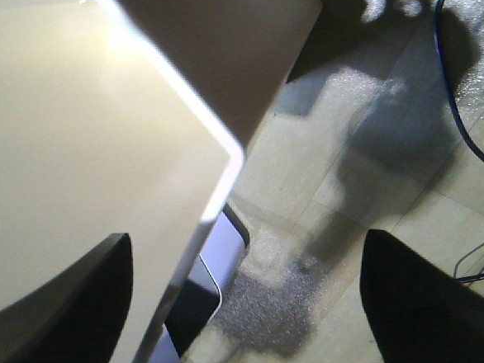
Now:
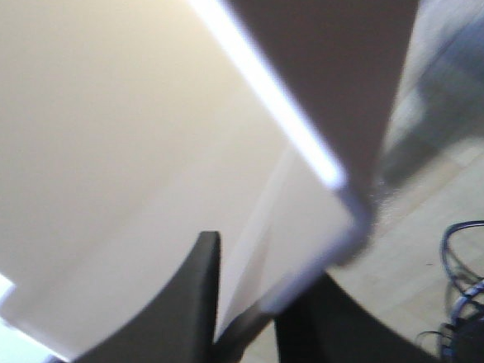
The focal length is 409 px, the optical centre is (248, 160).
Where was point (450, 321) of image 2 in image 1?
out of view
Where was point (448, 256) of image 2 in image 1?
hidden
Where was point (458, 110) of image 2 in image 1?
[371, 185]
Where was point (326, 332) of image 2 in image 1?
on the gripper
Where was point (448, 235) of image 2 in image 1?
hidden
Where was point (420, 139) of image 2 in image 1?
[344, 215]
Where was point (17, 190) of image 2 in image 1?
out of view
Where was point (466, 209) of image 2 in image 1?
hidden
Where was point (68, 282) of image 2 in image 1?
out of view
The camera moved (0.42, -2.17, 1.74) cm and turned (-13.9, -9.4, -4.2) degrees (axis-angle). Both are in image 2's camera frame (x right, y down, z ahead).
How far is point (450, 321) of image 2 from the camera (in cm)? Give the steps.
Same point in image 1: out of view, so can't triangulate
Estimated depth ~ 75.7 cm
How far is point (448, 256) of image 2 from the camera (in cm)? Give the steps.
Same point in image 1: hidden, so can't triangulate
Estimated depth ~ 68.7 cm
